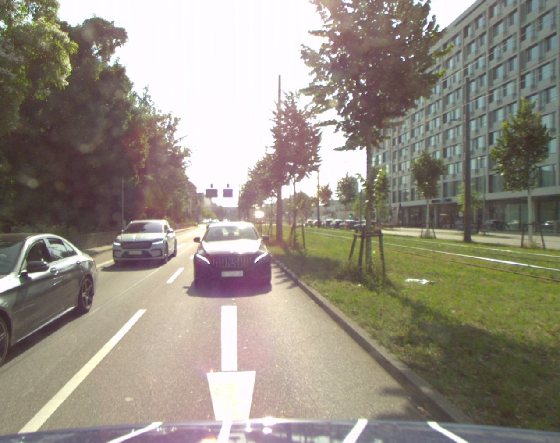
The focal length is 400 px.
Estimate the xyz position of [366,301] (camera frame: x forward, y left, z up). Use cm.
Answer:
(738, -145, -142)

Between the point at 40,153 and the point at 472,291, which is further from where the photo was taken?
the point at 40,153

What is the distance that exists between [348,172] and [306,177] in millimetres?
32126

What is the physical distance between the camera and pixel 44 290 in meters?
5.01

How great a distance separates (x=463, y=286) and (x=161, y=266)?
30.3 feet

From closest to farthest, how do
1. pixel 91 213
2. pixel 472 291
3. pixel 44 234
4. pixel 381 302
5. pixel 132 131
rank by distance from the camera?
pixel 381 302, pixel 472 291, pixel 44 234, pixel 132 131, pixel 91 213

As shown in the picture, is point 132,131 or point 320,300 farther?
point 132,131

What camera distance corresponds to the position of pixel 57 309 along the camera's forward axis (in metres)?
5.32

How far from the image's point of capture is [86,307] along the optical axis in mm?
6553

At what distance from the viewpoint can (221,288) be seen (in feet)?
30.6

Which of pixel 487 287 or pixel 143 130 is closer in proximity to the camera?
pixel 487 287

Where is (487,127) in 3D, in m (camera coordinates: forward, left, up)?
(58.34, -27.31, 12.66)

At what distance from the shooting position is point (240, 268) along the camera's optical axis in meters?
8.41

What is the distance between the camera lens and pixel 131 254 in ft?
42.6

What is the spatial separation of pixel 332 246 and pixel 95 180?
16.1 m

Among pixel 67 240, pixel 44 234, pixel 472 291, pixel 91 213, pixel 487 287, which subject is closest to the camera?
pixel 472 291

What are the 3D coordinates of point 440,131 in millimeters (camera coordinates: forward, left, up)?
(70238, -25585, 14868)

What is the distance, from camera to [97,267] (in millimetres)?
13671

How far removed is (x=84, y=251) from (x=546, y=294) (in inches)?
730

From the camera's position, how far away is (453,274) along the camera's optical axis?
36.8 feet

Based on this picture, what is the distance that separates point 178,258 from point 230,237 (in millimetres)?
6695

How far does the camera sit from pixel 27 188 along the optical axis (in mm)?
17264

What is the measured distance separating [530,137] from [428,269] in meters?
11.8
